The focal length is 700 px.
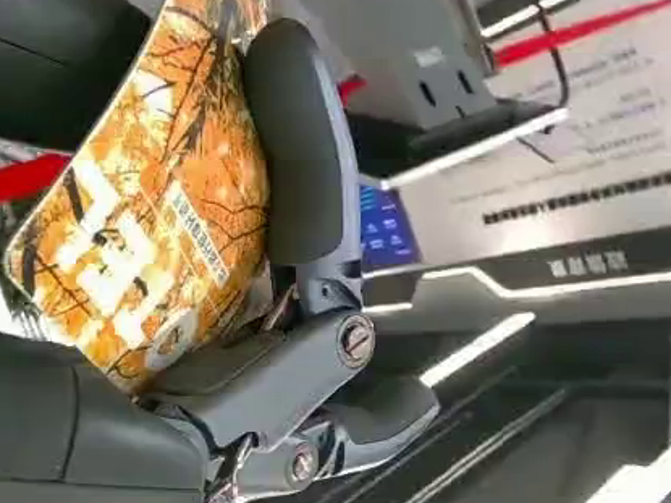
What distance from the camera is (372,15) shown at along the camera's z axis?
3.985 ft

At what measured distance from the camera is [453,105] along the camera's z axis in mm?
1254

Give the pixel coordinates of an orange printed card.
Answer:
[149,196]

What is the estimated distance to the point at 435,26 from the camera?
1.273m

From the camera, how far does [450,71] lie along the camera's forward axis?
1.268m

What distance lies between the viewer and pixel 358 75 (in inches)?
51.10

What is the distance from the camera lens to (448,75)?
4.156 feet
